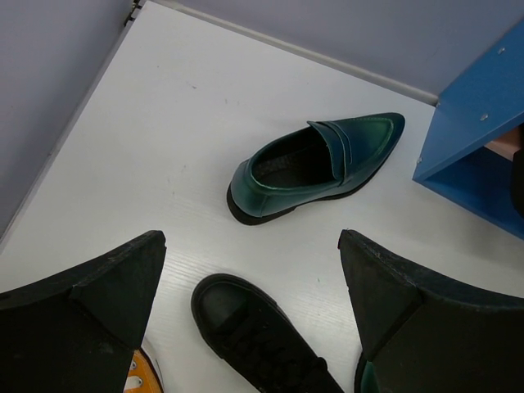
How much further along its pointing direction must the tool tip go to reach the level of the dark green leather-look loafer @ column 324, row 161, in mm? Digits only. 228
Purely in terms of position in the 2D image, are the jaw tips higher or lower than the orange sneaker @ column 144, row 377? higher
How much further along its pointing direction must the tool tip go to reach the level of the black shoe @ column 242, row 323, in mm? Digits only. 35
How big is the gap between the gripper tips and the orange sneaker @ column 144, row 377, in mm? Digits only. 267
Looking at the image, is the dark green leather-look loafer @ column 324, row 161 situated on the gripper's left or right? right
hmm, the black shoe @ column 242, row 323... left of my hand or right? left
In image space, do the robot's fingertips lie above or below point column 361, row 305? above
